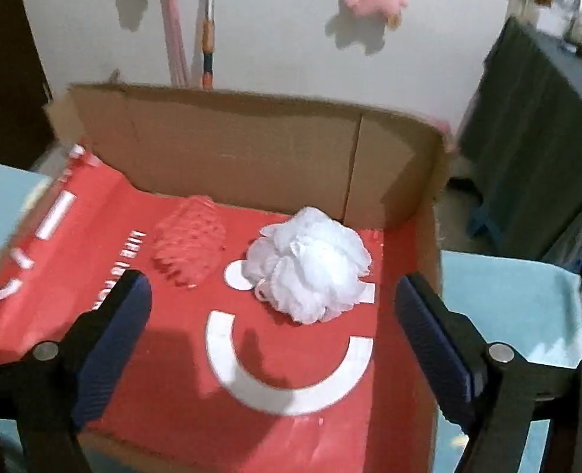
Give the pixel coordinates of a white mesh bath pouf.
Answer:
(309, 269)

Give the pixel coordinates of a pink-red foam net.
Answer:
[190,242]

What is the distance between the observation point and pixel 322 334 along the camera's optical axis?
297 mm

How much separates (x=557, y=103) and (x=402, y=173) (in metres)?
0.606

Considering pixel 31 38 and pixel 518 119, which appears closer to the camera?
pixel 518 119

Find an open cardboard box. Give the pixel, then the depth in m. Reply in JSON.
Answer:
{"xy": [249, 138], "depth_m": 0.303}

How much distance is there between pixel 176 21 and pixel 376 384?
46.19 inches

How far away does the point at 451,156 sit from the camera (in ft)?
0.809

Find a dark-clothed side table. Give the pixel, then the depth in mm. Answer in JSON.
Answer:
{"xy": [571, 132], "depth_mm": 552}

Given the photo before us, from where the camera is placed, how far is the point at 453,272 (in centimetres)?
34.0

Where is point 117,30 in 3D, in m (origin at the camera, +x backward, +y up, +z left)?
(-1.084, 0.739, 0.640)

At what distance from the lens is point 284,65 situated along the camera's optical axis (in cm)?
111.8

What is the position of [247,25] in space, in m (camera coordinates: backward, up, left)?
(-1.021, 0.664, 0.135)

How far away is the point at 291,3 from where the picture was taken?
93.9cm

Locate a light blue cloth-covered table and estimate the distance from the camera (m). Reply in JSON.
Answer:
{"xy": [511, 293], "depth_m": 0.321}

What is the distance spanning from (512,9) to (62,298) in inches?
48.79

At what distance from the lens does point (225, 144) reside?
313mm

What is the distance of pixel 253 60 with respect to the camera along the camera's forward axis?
44.21 inches

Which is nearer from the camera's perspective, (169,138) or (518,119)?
(169,138)

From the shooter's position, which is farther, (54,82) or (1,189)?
(54,82)

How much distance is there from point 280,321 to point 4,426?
0.893 feet

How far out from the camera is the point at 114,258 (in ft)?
1.088
